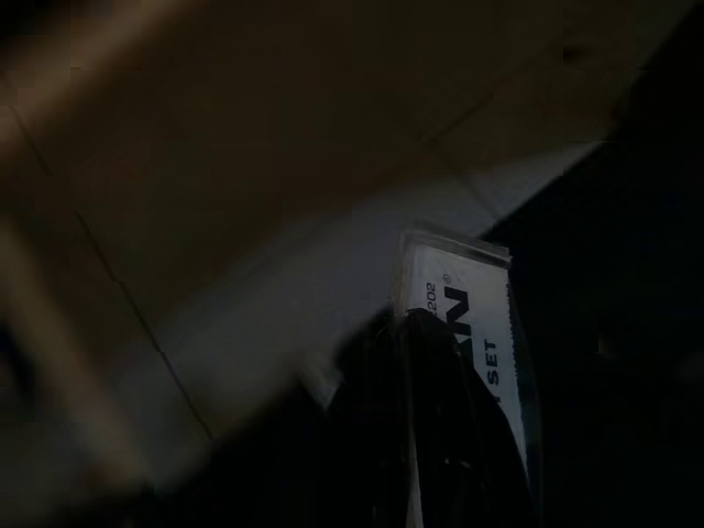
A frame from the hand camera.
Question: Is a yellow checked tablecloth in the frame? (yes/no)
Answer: No.

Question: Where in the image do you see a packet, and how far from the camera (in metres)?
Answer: (469,331), 0.134 m

